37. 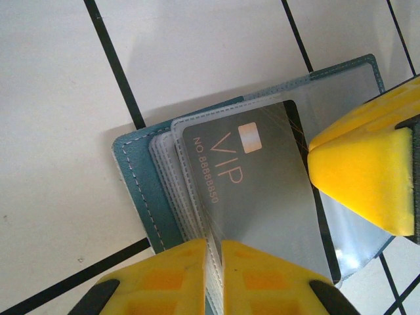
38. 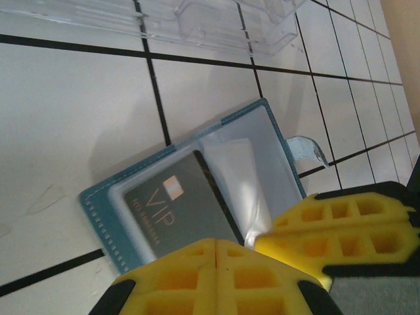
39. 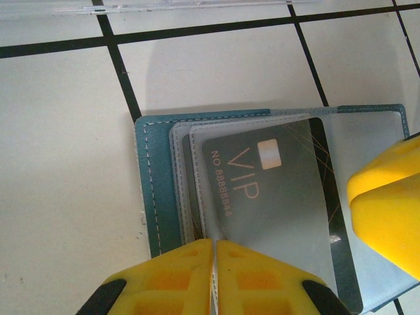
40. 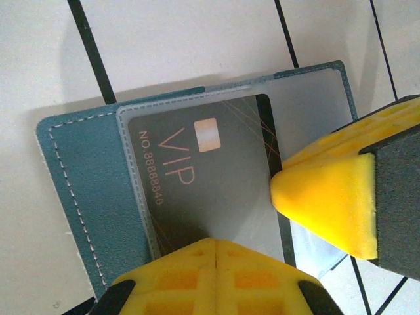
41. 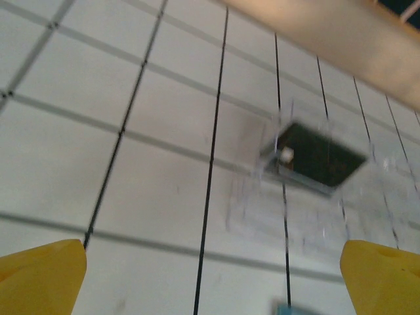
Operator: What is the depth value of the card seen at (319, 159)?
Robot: roughly 25.0cm
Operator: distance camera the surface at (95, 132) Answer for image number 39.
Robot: roughly 9.3cm
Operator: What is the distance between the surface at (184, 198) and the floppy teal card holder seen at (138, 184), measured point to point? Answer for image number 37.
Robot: roughly 1.7cm
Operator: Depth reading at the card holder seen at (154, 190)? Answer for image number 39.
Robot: roughly 9.3cm
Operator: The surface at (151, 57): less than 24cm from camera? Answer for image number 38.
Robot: yes
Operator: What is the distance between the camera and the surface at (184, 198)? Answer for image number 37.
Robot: roughly 9.2cm
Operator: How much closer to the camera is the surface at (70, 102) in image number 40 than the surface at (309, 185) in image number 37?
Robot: 3.1cm
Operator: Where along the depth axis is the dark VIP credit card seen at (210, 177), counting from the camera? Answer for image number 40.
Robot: roughly 9.4cm
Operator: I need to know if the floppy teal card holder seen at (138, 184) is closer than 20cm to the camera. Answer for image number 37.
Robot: yes
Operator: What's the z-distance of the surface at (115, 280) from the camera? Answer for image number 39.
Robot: roughly 6.5cm
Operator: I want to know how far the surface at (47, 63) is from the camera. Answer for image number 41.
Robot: roughly 25.3cm
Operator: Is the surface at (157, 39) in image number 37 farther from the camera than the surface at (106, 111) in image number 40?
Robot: yes
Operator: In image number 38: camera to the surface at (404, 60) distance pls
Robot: roughly 55.6cm
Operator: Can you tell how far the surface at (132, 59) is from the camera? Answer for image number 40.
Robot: roughly 9.5cm
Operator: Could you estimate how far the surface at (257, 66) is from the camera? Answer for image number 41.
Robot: roughly 40.4cm
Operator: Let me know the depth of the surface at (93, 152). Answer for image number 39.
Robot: roughly 9.2cm
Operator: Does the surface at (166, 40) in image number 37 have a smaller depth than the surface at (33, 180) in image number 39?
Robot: no
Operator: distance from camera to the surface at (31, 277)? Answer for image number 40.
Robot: roughly 7.5cm
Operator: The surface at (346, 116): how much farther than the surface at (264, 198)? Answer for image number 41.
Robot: roughly 15.9cm
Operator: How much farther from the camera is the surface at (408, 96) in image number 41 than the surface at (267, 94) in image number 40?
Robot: 48.7cm
